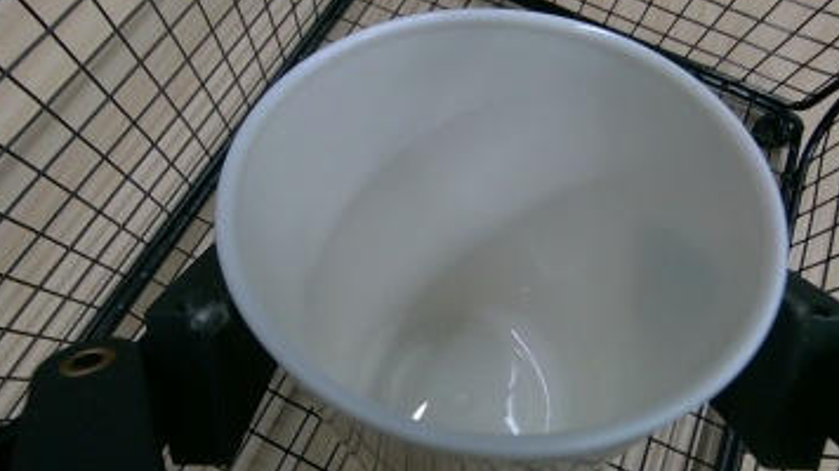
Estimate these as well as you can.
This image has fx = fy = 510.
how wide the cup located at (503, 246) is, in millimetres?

Just about 64 mm.

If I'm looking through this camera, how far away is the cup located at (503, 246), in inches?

Maybe 4.3 in.

